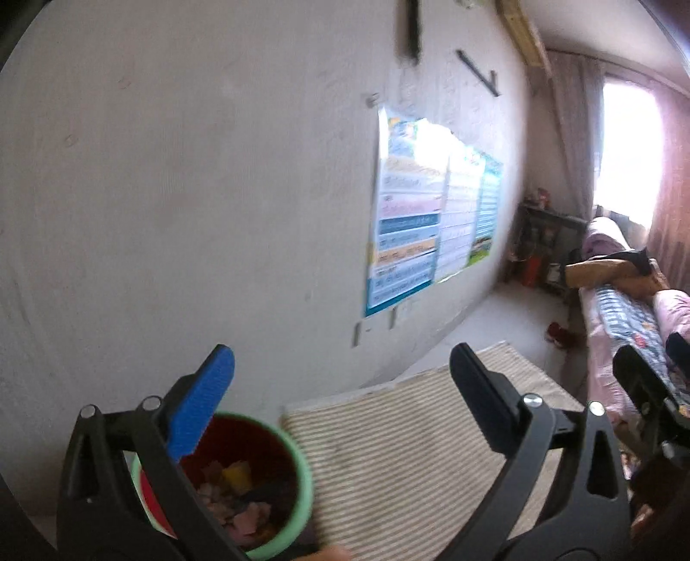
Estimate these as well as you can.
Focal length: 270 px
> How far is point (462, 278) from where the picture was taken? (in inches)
50.5
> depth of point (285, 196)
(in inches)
18.9
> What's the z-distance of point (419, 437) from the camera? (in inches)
13.3
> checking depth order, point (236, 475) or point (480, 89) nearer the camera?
point (236, 475)
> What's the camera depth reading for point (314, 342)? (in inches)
26.2
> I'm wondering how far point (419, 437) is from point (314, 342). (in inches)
15.2
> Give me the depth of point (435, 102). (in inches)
27.6
